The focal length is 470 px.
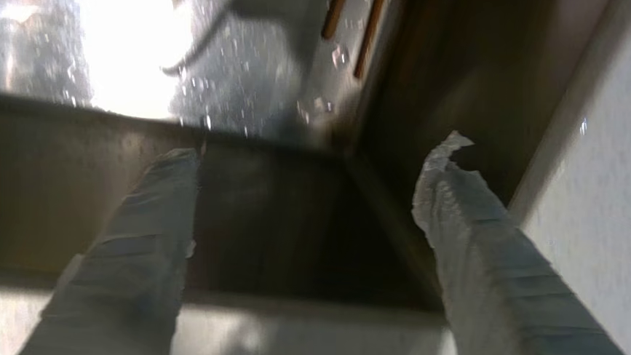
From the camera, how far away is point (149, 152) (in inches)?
14.29

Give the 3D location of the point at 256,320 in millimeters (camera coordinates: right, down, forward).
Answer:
(-31, 76, 243)

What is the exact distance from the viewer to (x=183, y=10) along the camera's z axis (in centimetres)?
35.2

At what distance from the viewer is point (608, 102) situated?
223 mm

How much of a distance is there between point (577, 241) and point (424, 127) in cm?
11.7

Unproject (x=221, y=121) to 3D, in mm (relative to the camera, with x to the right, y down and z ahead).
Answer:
(-79, -46, 386)

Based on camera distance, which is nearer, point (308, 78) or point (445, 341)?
point (445, 341)

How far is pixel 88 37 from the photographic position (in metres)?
0.344

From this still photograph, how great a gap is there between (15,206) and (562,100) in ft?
0.975

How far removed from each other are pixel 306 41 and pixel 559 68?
20.0cm

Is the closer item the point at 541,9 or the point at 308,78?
the point at 541,9

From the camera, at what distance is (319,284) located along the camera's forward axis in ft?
0.893

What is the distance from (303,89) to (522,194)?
0.202 m

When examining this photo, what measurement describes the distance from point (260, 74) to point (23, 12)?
0.591 feet

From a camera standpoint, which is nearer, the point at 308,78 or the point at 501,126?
the point at 501,126

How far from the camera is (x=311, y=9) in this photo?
373 mm

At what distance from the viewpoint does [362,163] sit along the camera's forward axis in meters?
0.405

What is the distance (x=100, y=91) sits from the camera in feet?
1.177

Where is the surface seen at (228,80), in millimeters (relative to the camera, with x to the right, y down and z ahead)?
(-71, -78, 375)

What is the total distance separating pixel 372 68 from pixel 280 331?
0.774 feet

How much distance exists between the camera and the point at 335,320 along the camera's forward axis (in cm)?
25.5
